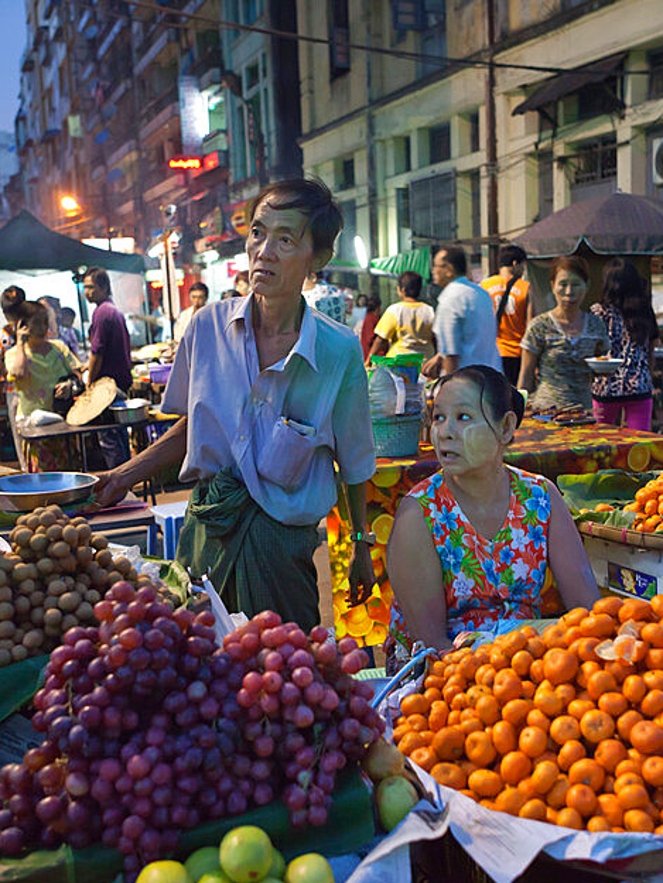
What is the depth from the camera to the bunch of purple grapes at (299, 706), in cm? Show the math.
Opposite edges: (296, 625), (296, 827)
True span across the line of sight: about 37.2 cm
Span in pixels = 827 - 625 = 202 px
Focal length: about 850 px
Depth = focal length * true span / span in pixels = 850 * 37.2 / 202 = 156.5 cm
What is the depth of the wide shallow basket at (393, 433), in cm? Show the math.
Opposite edges: (373, 435), (420, 435)
True span across the line of sight: about 23.2 cm
Span in pixels = 420 - 373 = 47 px
Depth = focal length * true span / span in pixels = 850 * 23.2 / 47 = 419.6 cm
